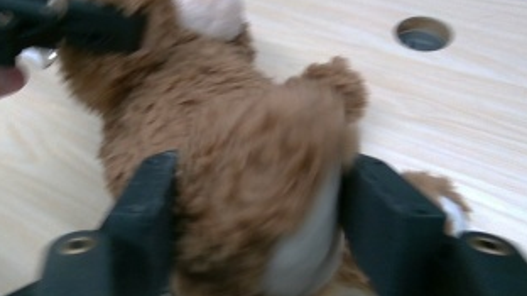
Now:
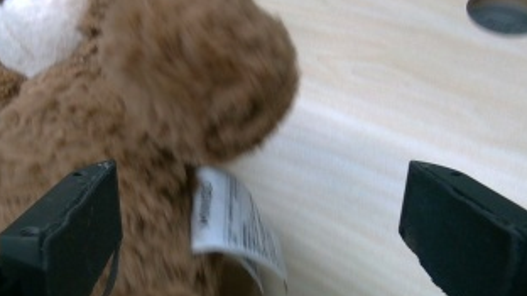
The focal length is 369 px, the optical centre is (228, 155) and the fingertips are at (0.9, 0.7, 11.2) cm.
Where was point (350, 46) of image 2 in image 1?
[312, 57]
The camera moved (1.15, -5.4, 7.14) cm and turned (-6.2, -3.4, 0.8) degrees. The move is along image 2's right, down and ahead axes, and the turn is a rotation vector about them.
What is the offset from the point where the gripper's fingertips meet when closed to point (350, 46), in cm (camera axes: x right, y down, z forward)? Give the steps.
In image 1: (312, 57)
Lens distortion: small
Without the rotation = (312, 57) rotated by (6.2, 3.4, -0.8) degrees = (337, 9)
Shift in y = 9 - 46 = -37 px
Pixels from centre = 9 - 155 = -146 px
Depth = (focal length × move down - pixels from centre × move ahead) / shift = (369 × (-5.4) - (-146) × 7.14) / (-37) = (-1992.6 - (-1042.44)) / (-37) = -950.16 / (-37) = 25.7 cm
Right of the camera = (x - centre x) × depth / focal length = (350 - 228) × 25.7 / 369 = 8.5 cm
Down from the camera = (y - centre y) × depth / focal length = (46 - 155) × 25.7 / 369 = -7.6 cm
From the fingertips = (right, down, depth) - fingertips = (8.5, -7.6, 25.7) - (0.9, 0.7, 11.2) = (7.6, -8.3, 14.5) cm
Between the fingers? no
